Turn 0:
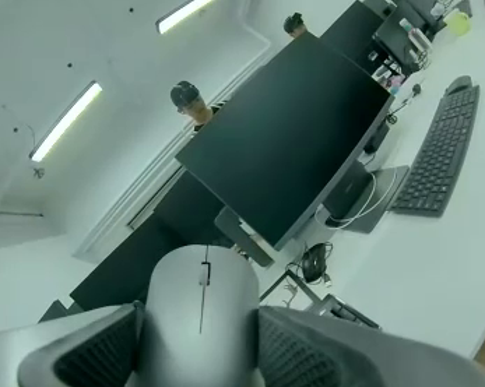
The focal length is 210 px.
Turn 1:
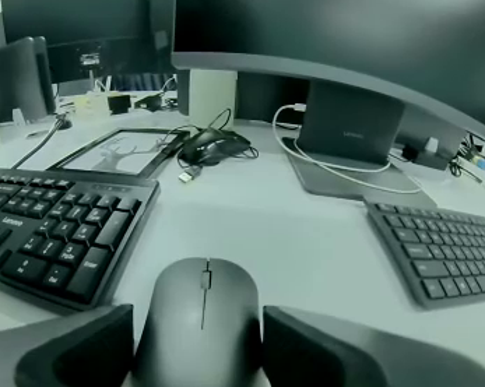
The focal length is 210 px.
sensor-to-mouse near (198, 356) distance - 7 centimetres
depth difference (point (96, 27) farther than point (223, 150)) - 21 centimetres
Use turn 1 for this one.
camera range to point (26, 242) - 10 centimetres
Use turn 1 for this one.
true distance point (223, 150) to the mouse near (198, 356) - 26 centimetres
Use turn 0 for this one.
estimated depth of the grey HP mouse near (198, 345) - 9 centimetres
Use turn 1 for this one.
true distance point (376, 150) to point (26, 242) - 48 centimetres
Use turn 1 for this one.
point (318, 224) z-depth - 21 centimetres
